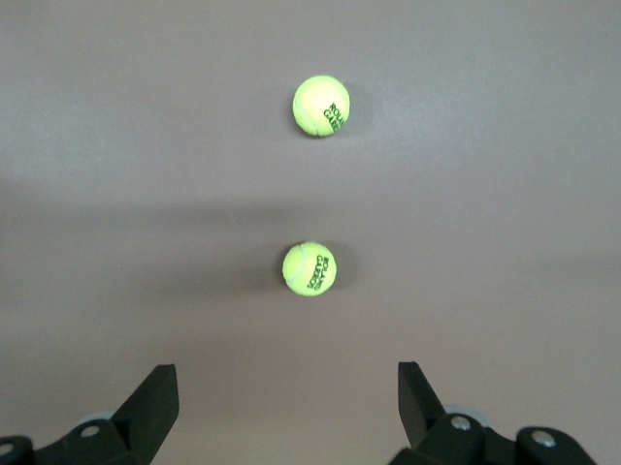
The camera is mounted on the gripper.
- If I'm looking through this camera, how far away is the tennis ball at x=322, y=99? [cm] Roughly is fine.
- approx. 42 cm
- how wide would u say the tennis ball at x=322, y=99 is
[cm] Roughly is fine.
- approx. 6 cm
